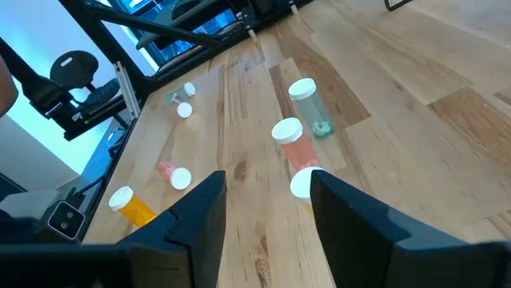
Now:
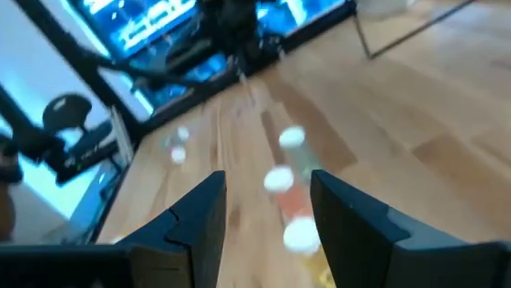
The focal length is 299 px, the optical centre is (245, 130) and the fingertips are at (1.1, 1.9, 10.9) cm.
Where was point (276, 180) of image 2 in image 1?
[285, 131]
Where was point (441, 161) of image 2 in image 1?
[460, 116]
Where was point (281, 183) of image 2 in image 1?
[290, 134]
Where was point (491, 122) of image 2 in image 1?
out of view
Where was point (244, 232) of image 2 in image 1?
[250, 183]
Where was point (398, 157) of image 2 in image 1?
[414, 112]
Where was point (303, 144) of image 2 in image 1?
[314, 95]
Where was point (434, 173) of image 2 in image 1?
[451, 128]
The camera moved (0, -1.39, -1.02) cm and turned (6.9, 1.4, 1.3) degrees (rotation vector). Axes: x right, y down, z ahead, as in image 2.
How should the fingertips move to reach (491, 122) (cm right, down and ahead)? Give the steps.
Same point in image 1: out of view, so can't triangulate
Estimated depth ≈ 26.5 cm
Right of the camera ≈ 22.1 cm
Down from the camera ≈ -0.7 cm
From the fingertips = (right, down, depth) − fingertips = (22.1, -0.7, 26.5) − (1.1, 1.9, 10.9) = (21.0, -2.6, 15.6) cm
Between the fingers? no
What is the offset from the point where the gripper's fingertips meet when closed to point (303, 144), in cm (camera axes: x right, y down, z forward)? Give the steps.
Same point in image 1: (314, 95)
Lens distortion: small
Corrected for the turn = (314, 95) rotated by (-6.9, -1.4, -1.3) degrees = (305, 130)
Disparity in y = 130 − 144 = -14 px
Pixels from centre = 130 − 130 = 0 px
Depth = (focal length × move down − pixels from centre × move ahead) ÷ disparity = (299 × (-1.39) − 0 × (-1.02)) ÷ (-14) = (-415.61 − 0) ÷ (-14) = -415.61 ÷ (-14) = 29.7 cm
Right of the camera = (x − centre x) × depth ÷ focal length = (303 − 245) × 29.7 ÷ 299 = 5.8 cm
Down from the camera = (y − centre y) × depth ÷ focal length = (144 − 130) × 29.7 ÷ 299 = 1.4 cm
From the fingertips = (right, down, depth) − fingertips = (5.8, 1.4, 29.7) − (1.1, 1.9, 10.9) = (4.7, -0.5, 18.8) cm
Between the fingers? no
